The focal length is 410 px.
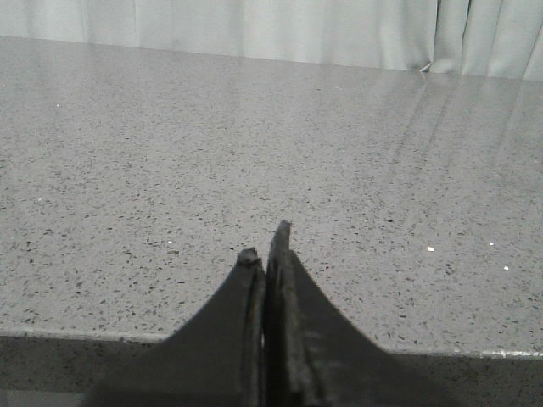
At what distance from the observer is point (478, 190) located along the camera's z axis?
0.343 m

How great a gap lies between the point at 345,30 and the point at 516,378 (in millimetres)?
651

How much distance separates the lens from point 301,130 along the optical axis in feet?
1.432

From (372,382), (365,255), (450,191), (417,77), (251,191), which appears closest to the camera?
(372,382)

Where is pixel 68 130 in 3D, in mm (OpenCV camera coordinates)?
(-187, -50, 385)

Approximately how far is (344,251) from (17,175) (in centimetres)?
23.6

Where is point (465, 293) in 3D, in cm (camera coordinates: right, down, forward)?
(10.4, 5.9, 22.6)

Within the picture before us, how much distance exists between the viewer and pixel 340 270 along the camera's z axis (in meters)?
0.235

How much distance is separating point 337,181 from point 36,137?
0.262m

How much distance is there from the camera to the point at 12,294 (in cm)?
19.9

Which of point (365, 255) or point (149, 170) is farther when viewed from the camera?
point (149, 170)

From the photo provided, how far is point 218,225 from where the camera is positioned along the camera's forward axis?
265 millimetres

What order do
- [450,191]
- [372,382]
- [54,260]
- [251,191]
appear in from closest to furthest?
[372,382] < [54,260] < [251,191] < [450,191]

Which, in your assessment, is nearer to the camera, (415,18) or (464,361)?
(464,361)

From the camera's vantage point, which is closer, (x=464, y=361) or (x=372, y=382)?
(x=372, y=382)

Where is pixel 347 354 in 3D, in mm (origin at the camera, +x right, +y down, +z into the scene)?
(12, 28, 69)

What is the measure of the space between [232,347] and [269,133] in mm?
362

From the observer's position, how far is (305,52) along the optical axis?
2.468 feet

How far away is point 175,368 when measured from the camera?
62 mm

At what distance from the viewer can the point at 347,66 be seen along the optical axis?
2.476ft

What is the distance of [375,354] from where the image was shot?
70mm

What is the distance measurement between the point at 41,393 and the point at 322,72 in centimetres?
60.7

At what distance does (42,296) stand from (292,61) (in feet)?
2.083
